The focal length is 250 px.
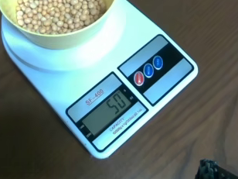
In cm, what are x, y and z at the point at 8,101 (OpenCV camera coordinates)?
(-12.4, 1.4, 26.7)

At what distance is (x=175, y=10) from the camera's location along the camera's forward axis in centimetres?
34.0

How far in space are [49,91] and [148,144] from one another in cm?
11.6

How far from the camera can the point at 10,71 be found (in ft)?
0.924

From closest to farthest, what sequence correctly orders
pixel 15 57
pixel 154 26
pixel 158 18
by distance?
pixel 15 57 < pixel 154 26 < pixel 158 18

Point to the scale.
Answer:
[127, 98]

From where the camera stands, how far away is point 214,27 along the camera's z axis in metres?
0.335

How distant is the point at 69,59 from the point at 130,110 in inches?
3.19

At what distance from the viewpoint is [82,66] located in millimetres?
258

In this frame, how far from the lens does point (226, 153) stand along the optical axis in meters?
0.273

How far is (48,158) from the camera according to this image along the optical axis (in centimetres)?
24.9

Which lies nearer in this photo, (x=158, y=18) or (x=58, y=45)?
(x=58, y=45)

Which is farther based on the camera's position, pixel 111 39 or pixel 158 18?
pixel 158 18

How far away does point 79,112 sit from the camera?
0.823 ft

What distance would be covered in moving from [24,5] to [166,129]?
201 mm

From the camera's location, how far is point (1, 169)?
0.782 feet

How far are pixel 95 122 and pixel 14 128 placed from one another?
3.50 inches

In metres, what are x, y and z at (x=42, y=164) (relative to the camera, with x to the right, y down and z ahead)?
(-0.078, 0.076, 0.246)
